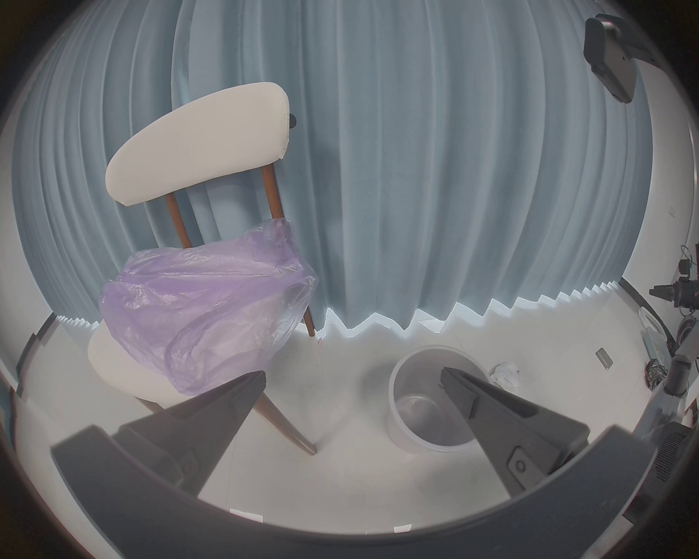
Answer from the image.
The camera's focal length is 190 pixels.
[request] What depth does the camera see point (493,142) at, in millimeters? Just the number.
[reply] 341
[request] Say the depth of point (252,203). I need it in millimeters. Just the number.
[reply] 485
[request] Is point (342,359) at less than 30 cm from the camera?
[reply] No
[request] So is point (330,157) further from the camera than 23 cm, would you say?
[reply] Yes
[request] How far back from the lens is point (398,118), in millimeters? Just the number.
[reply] 361
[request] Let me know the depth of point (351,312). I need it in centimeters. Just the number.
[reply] 67.8
